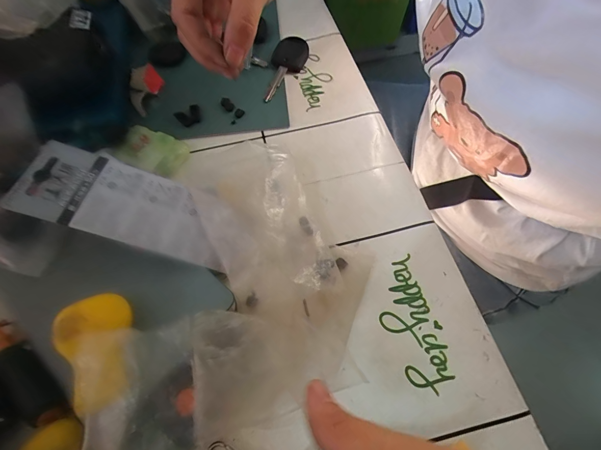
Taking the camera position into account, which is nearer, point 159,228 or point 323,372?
point 323,372

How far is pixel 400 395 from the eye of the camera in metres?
0.172

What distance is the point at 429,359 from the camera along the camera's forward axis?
0.180 m

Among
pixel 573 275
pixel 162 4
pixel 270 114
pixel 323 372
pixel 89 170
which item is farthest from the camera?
pixel 573 275

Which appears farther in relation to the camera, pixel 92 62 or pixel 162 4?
pixel 162 4

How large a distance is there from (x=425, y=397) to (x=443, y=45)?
0.237 m

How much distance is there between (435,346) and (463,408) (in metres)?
0.032

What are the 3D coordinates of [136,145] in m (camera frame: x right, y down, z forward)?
(-0.131, -0.063, 0.247)

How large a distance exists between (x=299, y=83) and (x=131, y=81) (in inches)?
5.99

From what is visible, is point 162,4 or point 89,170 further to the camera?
point 162,4

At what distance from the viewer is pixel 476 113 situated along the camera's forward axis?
0.682 feet

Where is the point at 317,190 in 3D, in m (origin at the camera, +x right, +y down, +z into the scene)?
(0.013, -0.027, 0.236)

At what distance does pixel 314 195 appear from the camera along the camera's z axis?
0.232 metres

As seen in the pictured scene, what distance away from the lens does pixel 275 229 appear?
21.1cm

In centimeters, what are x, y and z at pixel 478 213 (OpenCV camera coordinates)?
(20.2, -1.3, 35.1)

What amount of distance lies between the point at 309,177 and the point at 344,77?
0.120m

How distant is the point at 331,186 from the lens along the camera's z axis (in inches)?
9.41

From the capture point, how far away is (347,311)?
19.3cm

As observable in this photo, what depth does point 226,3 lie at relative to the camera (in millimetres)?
246

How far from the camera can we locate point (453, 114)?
0.236 m

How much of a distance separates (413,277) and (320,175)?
10.2 centimetres

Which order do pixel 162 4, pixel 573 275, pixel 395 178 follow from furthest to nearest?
pixel 573 275
pixel 162 4
pixel 395 178

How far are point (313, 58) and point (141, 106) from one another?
0.554 ft
